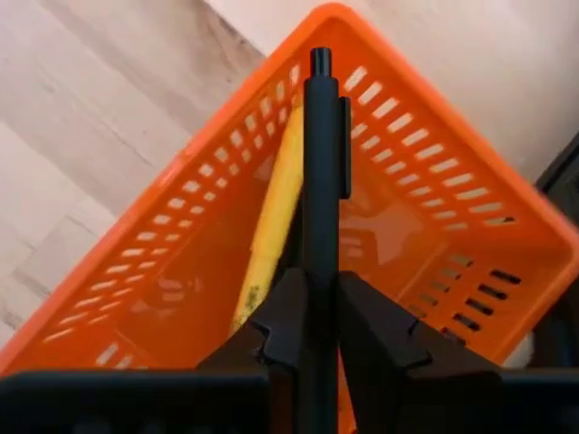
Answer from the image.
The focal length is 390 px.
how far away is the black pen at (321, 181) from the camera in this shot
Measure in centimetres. 9.9cm
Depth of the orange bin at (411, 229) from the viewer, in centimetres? 16.8cm
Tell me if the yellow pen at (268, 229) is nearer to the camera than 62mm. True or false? false
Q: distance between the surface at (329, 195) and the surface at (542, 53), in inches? 5.6in
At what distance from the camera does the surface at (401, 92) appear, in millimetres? 115mm
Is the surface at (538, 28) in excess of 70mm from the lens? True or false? true
